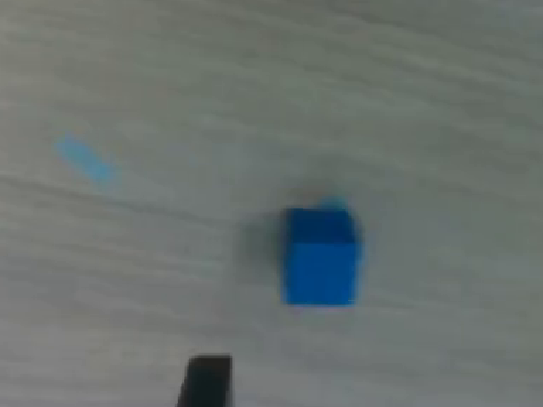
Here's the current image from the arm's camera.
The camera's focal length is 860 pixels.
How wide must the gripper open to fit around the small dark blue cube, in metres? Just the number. 0.026
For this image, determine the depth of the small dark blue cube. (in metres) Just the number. 0.301
